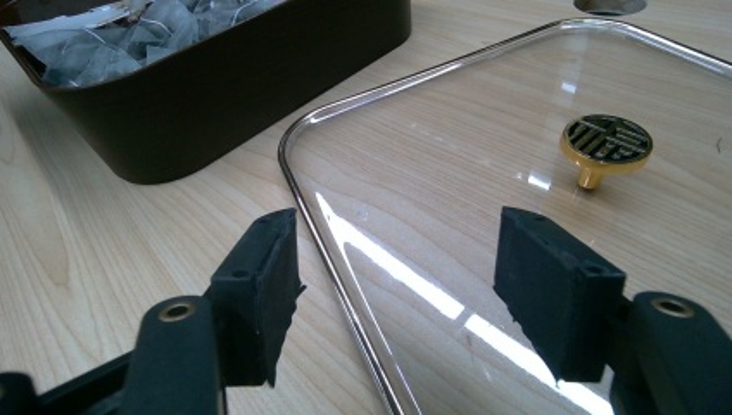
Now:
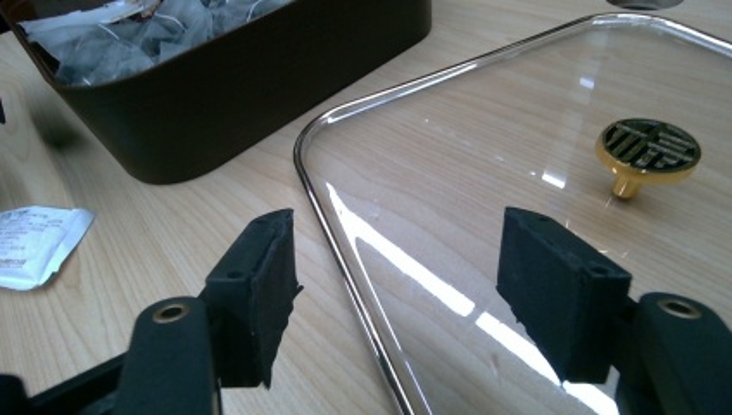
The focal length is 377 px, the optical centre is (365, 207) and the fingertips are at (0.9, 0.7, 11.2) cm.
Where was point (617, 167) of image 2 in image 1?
[579, 160]
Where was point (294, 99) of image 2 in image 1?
[279, 100]
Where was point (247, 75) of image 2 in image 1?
[233, 77]
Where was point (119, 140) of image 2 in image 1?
[107, 141]
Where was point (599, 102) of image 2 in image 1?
[568, 101]
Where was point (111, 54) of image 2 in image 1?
[97, 57]
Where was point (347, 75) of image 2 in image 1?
[331, 77]
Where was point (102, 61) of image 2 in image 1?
[89, 64]
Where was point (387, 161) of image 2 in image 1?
[369, 159]
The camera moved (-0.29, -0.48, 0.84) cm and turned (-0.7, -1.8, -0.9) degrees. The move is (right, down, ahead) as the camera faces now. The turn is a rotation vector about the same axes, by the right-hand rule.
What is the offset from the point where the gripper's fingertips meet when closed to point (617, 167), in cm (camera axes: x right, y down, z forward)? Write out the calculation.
Same point in image 1: (579, 160)
Lens distortion: small
Corrected for the turn = (579, 160) rotated by (0.7, 1.8, 0.9) degrees = (596, 158)
Disparity in x = 596 - 617 = -21 px
Pixels from centre = 596 - 365 = 231 px
Depth = (focal length × move right - pixels from centre × move ahead) / disparity = (377 × (-0.29) - 231 × 0.84) / (-21) = (-109.33 - 194.04) / (-21) = -303.37 / (-21) = 14.4 cm
Right of the camera = (x - centre x) × depth / focal length = (617 - 365) × 14.4 / 377 = 9.6 cm
Down from the camera = (y - centre y) × depth / focal length = (167 - 207) × 14.4 / 377 = -1.5 cm
Offset = (right, down, depth) - fingertips = (9.6, -1.5, 14.4) - (0.9, 0.7, 11.2) = (8.7, -2.2, 3.2) cm
If I closed now, would that point be between the fingertips? no
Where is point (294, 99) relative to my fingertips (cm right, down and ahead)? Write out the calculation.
Same point in image 1: (279, 100)
Lens distortion: small
Corrected for the turn = (279, 100) rotated by (0.7, 1.8, 0.9) degrees = (293, 94)
Disparity in y = 94 - 99 = -5 px, too small to triangulate
Depth ≈ 22.6 cm
Right of the camera = (x - centre x) × depth / focal length = (294 - 365) × 22.6 / 377 = -4.3 cm
Down from the camera = (y - centre y) × depth / focal length = (99 - 207) × 22.6 / 377 = -6.5 cm
Offset = (right, down, depth) - fingertips = (-4.3, -6.5, 22.6) - (0.9, 0.7, 11.2) = (-5.2, -7.2, 11.4) cm
If I closed now, would that point be between the fingertips? no
